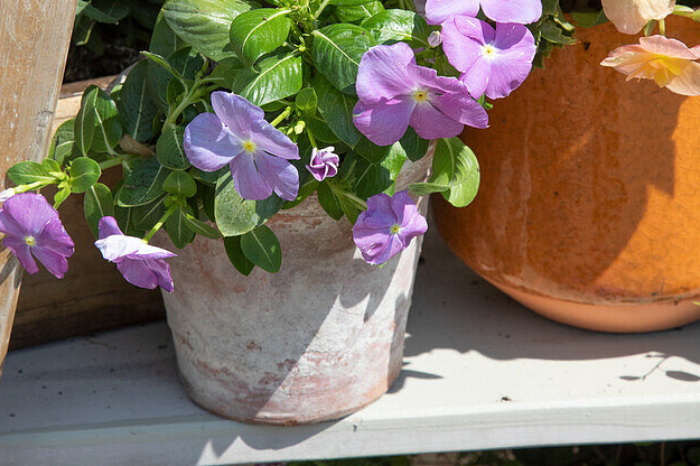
What is the real-world size of the lavender flower @ [409, 99] at its longest? Round it.
about 6cm

Measure how far the lavender flower @ [409, 99] and the terracotta pot @ [292, 323] are from each other. Round it.
about 18cm

need width of the terracotta pot @ [292, 323]
Round it.
about 13cm

For this image, determine the depth of the terracotta pot @ [292, 323]. Round it.
about 83cm

depth from camera for the lavender flower @ [409, 99]
Round it.
about 70cm

